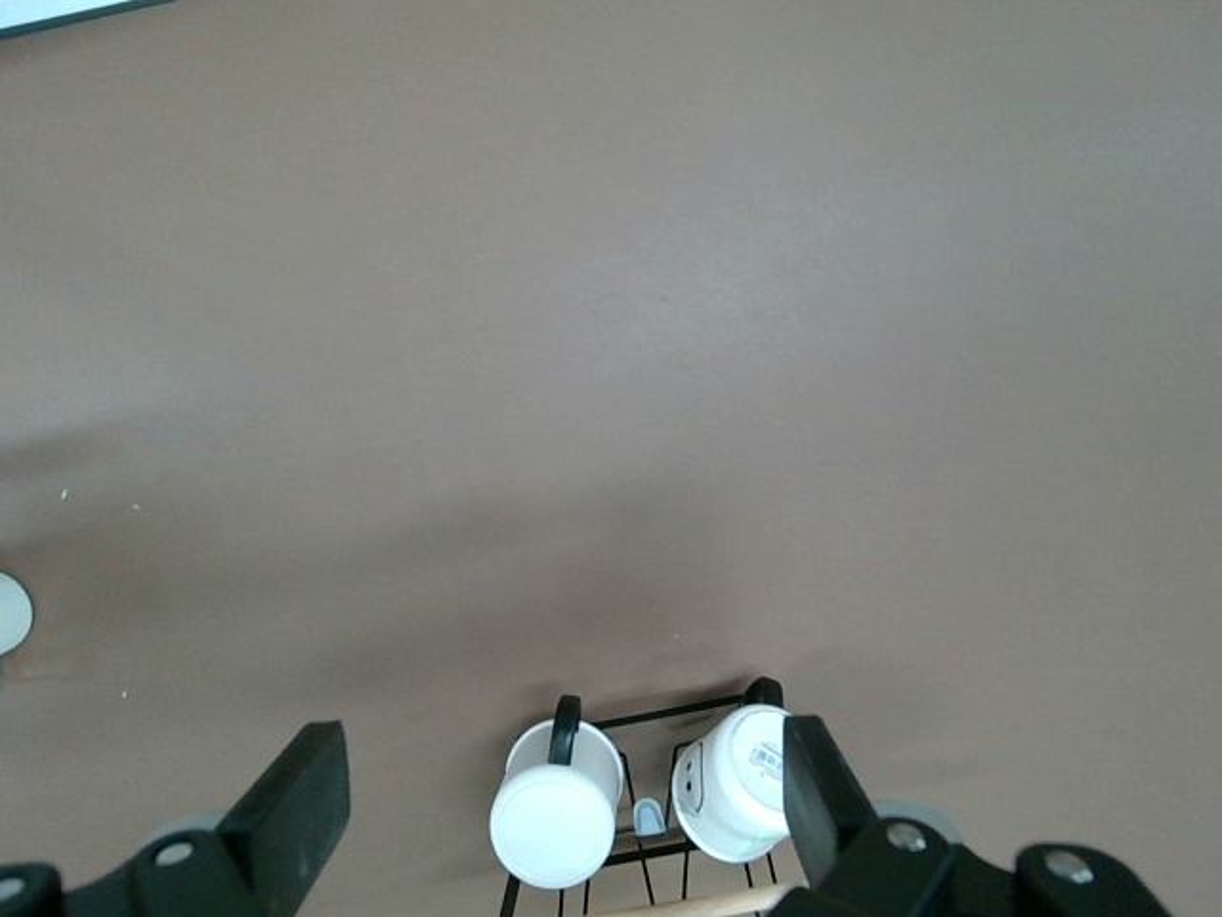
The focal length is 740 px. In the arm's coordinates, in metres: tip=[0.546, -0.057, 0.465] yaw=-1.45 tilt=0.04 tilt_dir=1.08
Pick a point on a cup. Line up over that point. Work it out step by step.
Cup: pixel (558, 797)
Going straight down, the gripper lands at: (616, 481)
Gap right in the picture ≈ -0.038 m
Gap up in the picture ≈ -0.201 m
Picture right, in the arm's axes = (cos(yaw), sin(yaw)) = (cos(-1.45), sin(-1.45)) = (0.121, -0.993)
Picture up, in the arm's axes = (-sin(yaw), cos(yaw)) = (0.993, 0.121)
Move = gap right · picture right + gap up · picture up = -0.038 · (0.121, -0.993) + (-0.201) · (0.993, 0.121) = (-0.204, 0.013) m
Goal = tip + move = (0.546, -0.057) + (-0.204, 0.013) = (0.342, -0.044) m
Distance to move = √((-0.204)² + 0.013²) = 0.204 m
Lined up before moving (within 0.02 m)? 0.204 ≥ 0.02, so no
